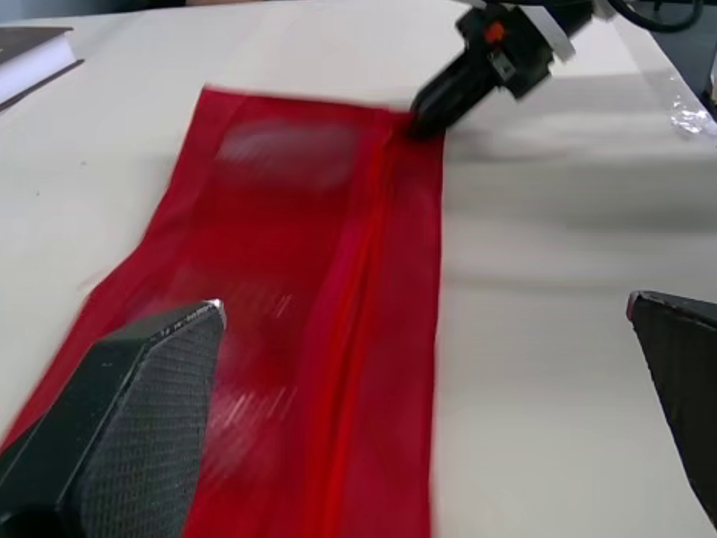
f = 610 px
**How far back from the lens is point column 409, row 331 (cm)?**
26.4 centimeters

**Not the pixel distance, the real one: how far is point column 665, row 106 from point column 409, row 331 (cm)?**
25.0 centimeters

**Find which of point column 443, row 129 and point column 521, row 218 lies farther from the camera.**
Point column 443, row 129

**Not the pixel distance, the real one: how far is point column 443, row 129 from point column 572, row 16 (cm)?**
10.0 centimeters

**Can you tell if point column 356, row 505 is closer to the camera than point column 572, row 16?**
Yes

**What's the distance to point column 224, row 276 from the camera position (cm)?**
30.1 centimeters

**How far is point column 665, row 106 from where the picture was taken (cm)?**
38.2 centimeters

